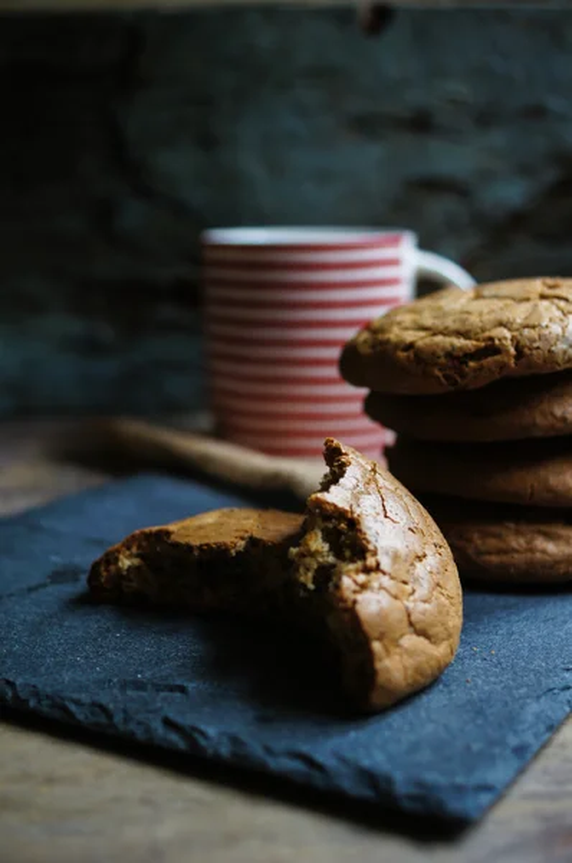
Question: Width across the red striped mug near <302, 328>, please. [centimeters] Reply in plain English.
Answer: The estimated width of the red striped mug near <302, 328> is 9.0cm.

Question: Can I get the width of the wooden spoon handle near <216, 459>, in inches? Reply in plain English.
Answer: Side to side, the width of the wooden spoon handle near <216, 459> is about 0.5in.

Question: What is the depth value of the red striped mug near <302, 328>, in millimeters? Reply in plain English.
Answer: In camera coordinates, the red striped mug near <302, 328> has a depth of 612mm.

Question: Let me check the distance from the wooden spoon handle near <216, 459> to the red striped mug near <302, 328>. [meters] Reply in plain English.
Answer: The vector from the wooden spoon handle near <216, 459> to the red striped mug near <302, 328> has a length of 0.060m.

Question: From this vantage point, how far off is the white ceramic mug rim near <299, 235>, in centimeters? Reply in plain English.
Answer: From where the picture was taken, the white ceramic mug rim near <299, 235> is about 66.0cm away.

